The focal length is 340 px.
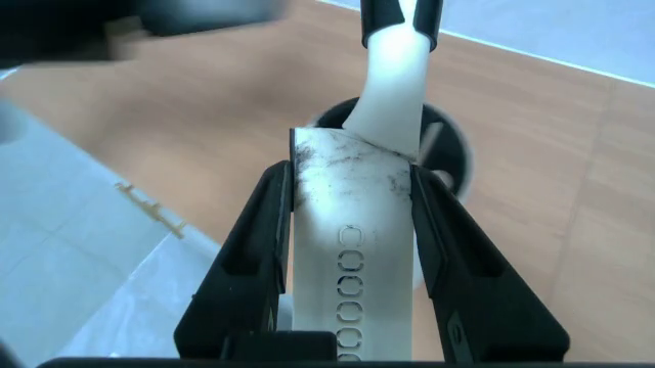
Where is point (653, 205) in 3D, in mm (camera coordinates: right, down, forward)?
(443, 31, 448)

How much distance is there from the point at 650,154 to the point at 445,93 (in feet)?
1.027

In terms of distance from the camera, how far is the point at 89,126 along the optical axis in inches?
26.30

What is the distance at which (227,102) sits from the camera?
2.161ft

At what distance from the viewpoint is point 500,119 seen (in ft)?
1.834

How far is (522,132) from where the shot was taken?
0.540 meters

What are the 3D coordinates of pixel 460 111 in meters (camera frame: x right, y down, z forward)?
(0.232, -0.124, 0.577)

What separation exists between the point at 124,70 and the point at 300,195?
824 mm

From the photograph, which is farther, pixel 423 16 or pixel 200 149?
pixel 200 149

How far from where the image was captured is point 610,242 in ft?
1.395

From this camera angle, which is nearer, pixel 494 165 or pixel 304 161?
pixel 304 161

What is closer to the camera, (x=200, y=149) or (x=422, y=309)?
(x=422, y=309)

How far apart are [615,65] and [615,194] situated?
245mm

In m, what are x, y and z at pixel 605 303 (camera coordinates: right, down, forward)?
(0.325, 0.140, 0.385)

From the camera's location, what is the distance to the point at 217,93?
26.76 inches

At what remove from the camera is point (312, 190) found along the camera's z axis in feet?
0.442

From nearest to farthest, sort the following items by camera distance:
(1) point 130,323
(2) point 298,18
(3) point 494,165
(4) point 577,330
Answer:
(4) point 577,330
(3) point 494,165
(2) point 298,18
(1) point 130,323

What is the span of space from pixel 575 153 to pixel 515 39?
0.243 m

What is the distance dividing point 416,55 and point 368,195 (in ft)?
0.200

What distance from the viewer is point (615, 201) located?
0.457 m

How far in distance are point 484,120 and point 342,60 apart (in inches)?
12.21

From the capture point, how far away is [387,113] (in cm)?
13.5

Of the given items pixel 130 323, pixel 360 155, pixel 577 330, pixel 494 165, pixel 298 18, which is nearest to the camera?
pixel 360 155
